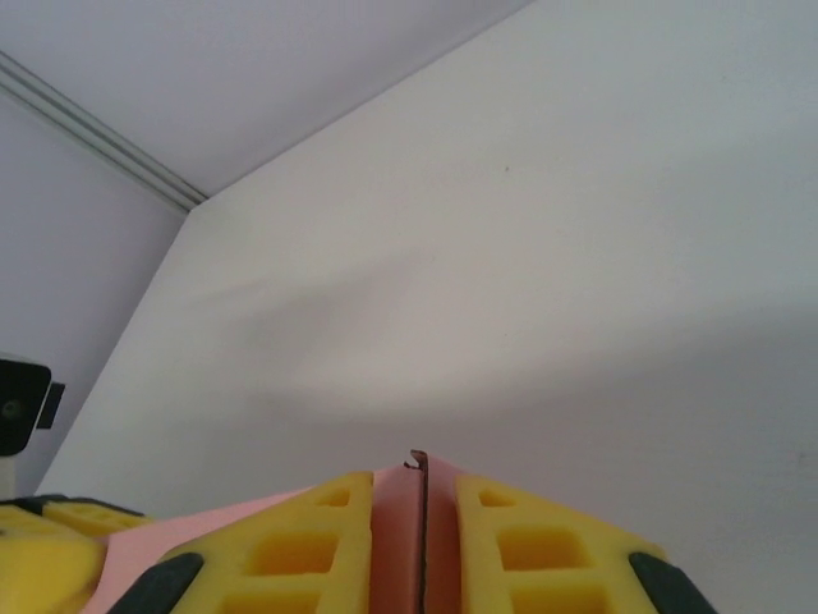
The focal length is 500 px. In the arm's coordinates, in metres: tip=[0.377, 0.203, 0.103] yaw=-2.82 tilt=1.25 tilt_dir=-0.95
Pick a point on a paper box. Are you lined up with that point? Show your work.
Paper box: pixel (396, 525)
Going straight down, the gripper lands at: (620, 571)
Error right in the picture ≈ 0.009 m, ignoring height (the point only appears left of the landing spot because of the viewpoint)
Error up in the picture ≈ -0.010 m, ignoring height (the point only appears above the landing spot because of the viewpoint)
Picture right, in the arm's axes = (cos(yaw), sin(yaw)) = (cos(-2.82), sin(-2.82)) = (-0.949, -0.316)
Picture up, in the arm's axes = (-sin(yaw), cos(yaw)) = (0.316, -0.949)
Move = error right × picture right + error up × picture up = 0.009 × (-0.949, -0.316) + (-0.010) × (0.316, -0.949) = (-0.012, 0.007) m
Goal = tip + move = (0.377, 0.203) + (-0.012, 0.007) = (0.365, 0.210) m
Length of the move = √((-0.012)² + 0.007²) = 0.014 m
Lined up (within 0.02 m)? 0.014 < 0.02, so yes
